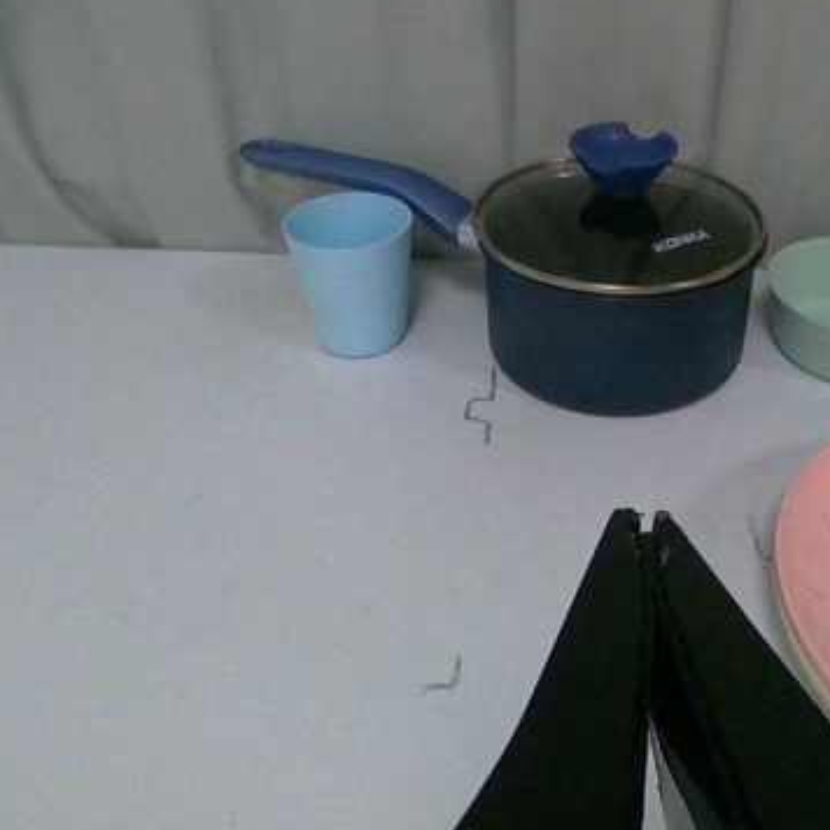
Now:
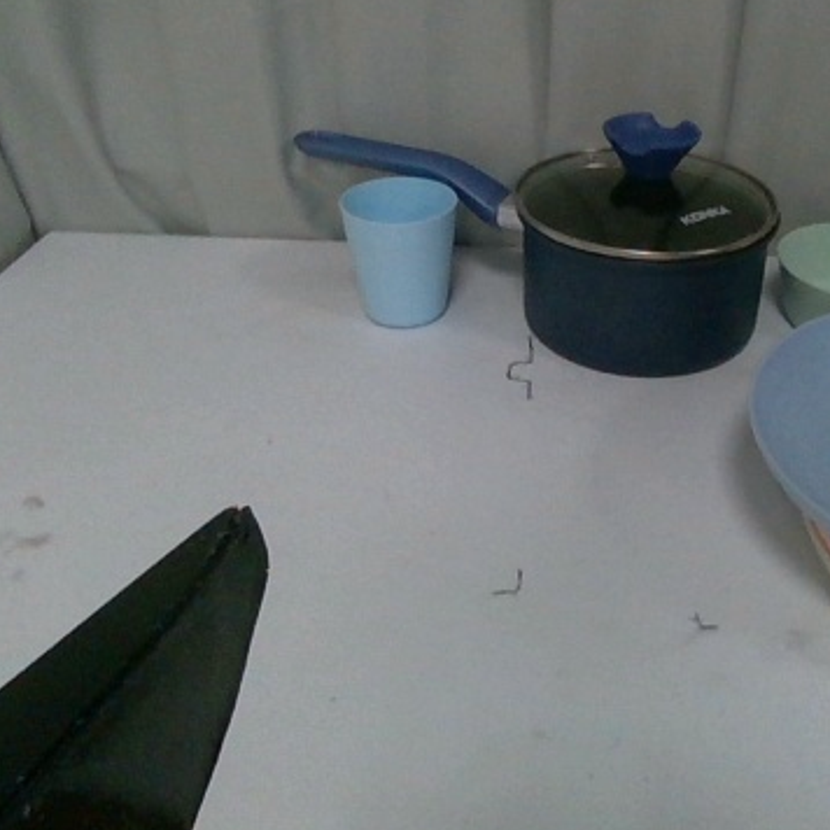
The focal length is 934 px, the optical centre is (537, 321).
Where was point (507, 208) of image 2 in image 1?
[467, 228]
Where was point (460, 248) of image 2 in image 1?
[423, 262]
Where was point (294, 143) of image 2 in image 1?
[240, 154]
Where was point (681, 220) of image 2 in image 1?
[655, 247]
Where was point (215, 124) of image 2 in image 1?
[155, 134]
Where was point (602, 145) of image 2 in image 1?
[571, 157]
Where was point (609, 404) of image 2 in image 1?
[575, 450]
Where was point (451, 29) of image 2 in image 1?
[405, 29]
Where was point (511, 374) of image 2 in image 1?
[470, 413]
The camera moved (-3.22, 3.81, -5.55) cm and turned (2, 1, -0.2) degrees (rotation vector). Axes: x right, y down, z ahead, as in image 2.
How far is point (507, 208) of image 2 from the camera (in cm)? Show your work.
In image 1: (467, 228)
Lens distortion: small
Corrected for the turn = (467, 228) rotated by (-2, -1, 0.2) degrees = (451, 260)
Shift in x = 451 - 507 = -56 px
Pixels from centre = 451 - 537 = -86 px
Depth = (focal length · move right - pixels from centre · move ahead) / shift = (934 · (-3.22) - (-86) · (-5.55)) / (-56) = (-3007.48 - 477.3) / (-56) = -3484.78 / (-56) = 62.2 cm
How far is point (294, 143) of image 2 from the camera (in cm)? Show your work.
In image 1: (240, 154)
Lens distortion: small
Corrected for the turn = (240, 154) rotated by (-2, -1, 0.2) degrees = (224, 186)
Shift in x = 224 - 294 = -70 px
Pixels from centre = 224 - 537 = -313 px
Depth = (focal length · move right - pixels from centre · move ahead) / shift = (934 · (-3.22) - (-313) · (-5.55)) / (-70) = (-3007.48 - 1737.15) / (-70) = -4744.63 / (-70) = 67.8 cm
